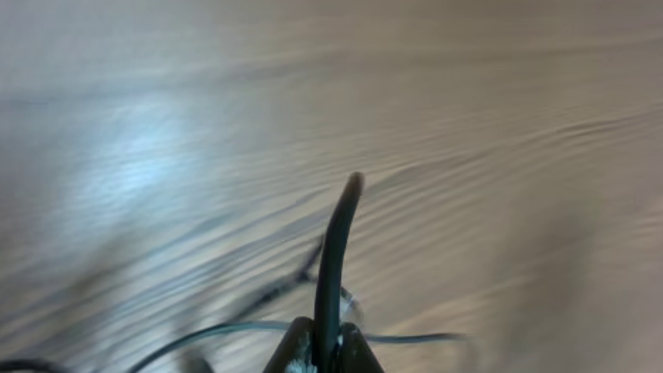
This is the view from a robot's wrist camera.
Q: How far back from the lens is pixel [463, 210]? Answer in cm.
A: approx. 40.7 cm
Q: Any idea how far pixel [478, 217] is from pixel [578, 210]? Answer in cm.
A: approx. 15.1 cm
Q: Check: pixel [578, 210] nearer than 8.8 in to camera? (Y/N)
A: N
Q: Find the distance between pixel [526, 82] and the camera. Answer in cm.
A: approx. 45.8 cm
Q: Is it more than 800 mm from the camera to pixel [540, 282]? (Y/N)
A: N
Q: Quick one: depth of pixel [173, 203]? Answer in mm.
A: approx. 288 mm
